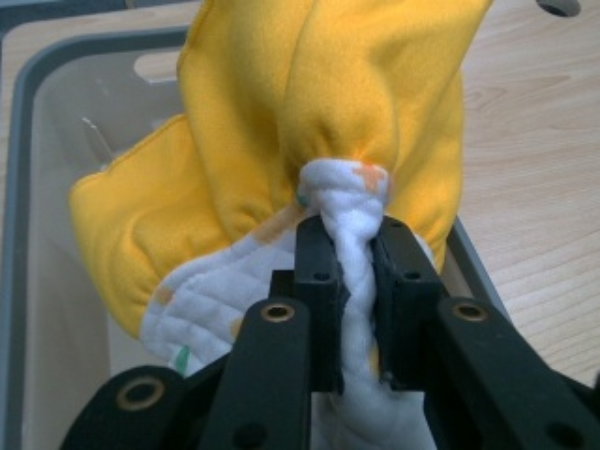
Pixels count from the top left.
depth of the surface at <529, 250>
I need it in centimetres. Just the number.
28

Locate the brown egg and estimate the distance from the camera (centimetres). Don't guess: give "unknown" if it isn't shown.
unknown

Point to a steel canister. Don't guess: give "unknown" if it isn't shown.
unknown

Okay, the surface at <51, 216> versus the surface at <428, 355>: which one's closer to the camera?
surface at <428, 355>

How far does the white quilted underside near <345, 199> lie from the point of view of this shot? I need it in centimetres. Just the number. Don't guess: give "unknown" if it isn't shown.
9

